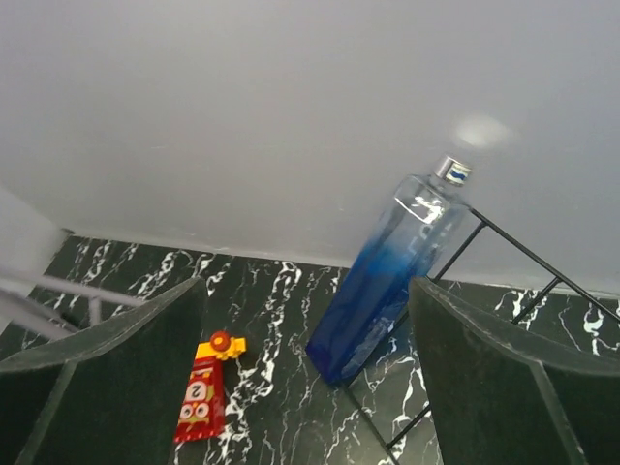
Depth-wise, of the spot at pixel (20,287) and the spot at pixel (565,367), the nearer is the spot at pixel (565,367).
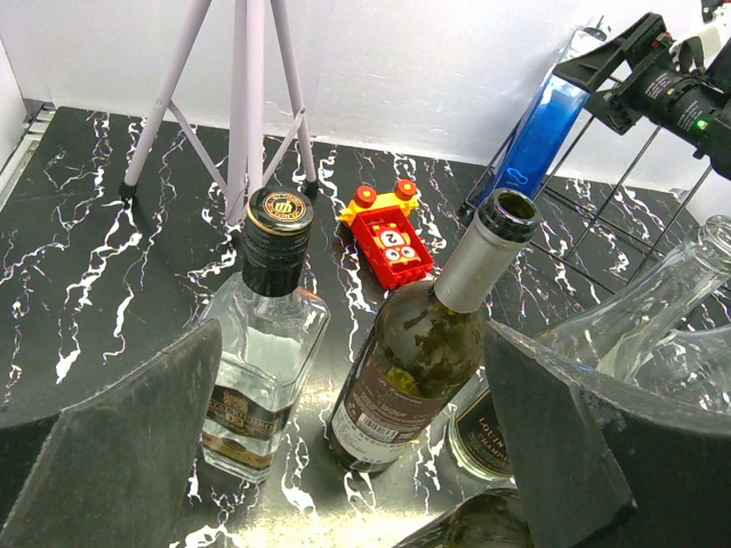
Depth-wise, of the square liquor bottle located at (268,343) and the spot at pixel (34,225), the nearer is the square liquor bottle located at (268,343).
